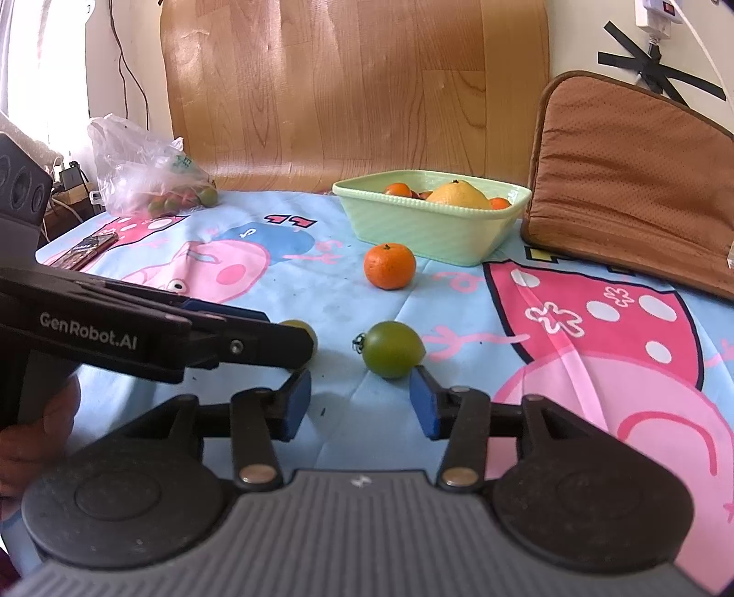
**Question:** Say the depth of the dark phone at [84, 249]. I need it in centimeters. Tell me briefly.
**Answer:** Estimated at 37.0 cm.

**Question:** am i right that the light blue cartoon pig cloth at [321, 293] is further from camera than the brown padded cushion at [632, 184]
(Y/N)
**Answer:** N

**Question:** How far away does the point at [535, 286] sit from the point where this was shot (centimeters)? Tell me briefly.
**Answer:** Approximately 24.9 cm.

**Question:** is the point at [336, 394] more distant from the lens than the point at [598, 67]
(Y/N)
**Answer:** N

**Question:** Range to the point at [552, 104] (centimeters)? Tell me briefly.
**Answer:** Maybe 35.6 cm.

**Question:** Depth of the point at [80, 336] from the viewer (centimeters)? Tell me briefly.
**Answer:** Somewhere near 7.8 cm.

